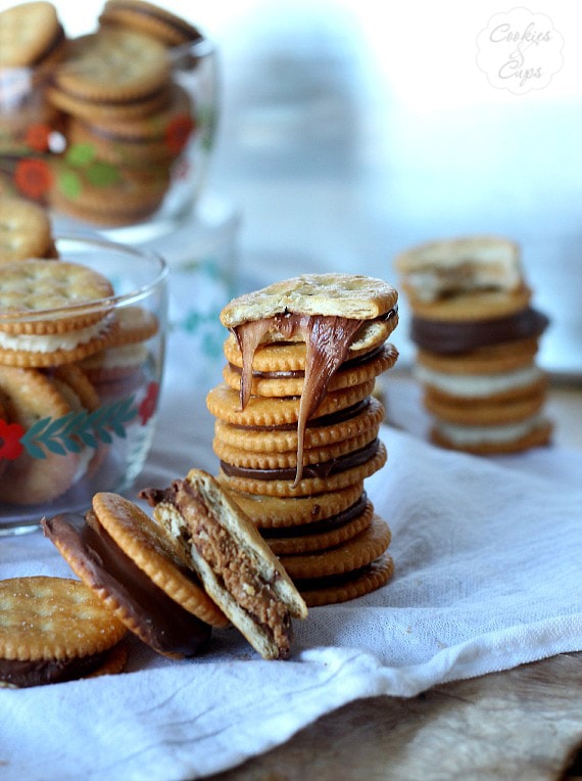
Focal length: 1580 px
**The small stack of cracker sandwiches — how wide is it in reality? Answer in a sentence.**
For the small stack of cracker sandwiches, the width is 2.0 inches.

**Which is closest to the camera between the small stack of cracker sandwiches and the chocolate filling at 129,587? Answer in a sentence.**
When the small stack of cracker sandwiches and the chocolate filling at 129,587 are compared by distance to the camera, the closer is the chocolate filling.

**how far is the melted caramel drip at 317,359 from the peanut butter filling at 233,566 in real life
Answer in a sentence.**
As the crow flies, the peanut butter filling at 233,566 to the melted caramel drip at 317,359 is 2.2 inches.

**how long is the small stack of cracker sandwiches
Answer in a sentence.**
Along its longest axis, the small stack of cracker sandwiches measures 3.3 inches.

